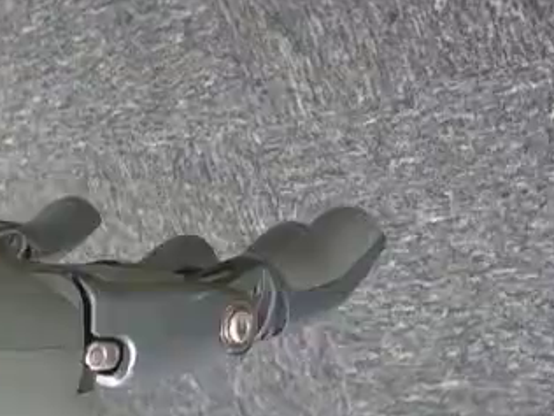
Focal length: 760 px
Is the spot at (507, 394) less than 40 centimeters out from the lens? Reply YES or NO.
NO

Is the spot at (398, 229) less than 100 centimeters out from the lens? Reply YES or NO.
YES

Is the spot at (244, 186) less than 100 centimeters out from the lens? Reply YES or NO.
YES

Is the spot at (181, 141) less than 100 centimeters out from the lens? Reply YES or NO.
YES

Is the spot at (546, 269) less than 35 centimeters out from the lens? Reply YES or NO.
NO

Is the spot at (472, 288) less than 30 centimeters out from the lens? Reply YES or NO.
NO

